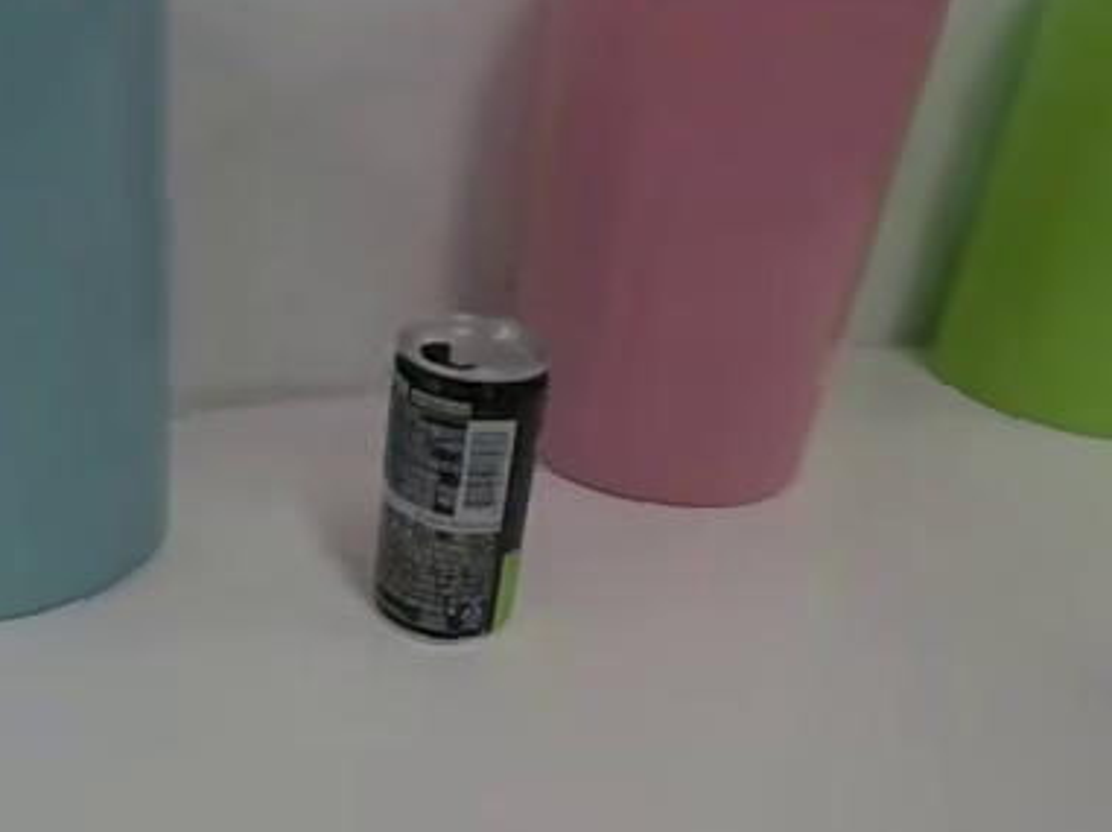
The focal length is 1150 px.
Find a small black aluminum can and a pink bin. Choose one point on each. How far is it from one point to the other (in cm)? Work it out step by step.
Small black aluminum can: pixel (459, 477), depth: about 37.5 cm
Pink bin: pixel (722, 208), depth: about 44.2 cm
Offset in the image plane: about 15.2 cm
Depth offset = 44.2 - 37.5 = 6.7 cm
Total distance = sqrt(offset in the image plane^2 + depth offset^2) = sqrt(15.2^2 + 6.7^2) = 16.6 cm
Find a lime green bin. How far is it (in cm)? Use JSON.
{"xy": [1037, 191], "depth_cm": 58.9}
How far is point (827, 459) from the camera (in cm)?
57.4
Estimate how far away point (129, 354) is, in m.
0.383
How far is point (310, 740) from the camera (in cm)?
35.3
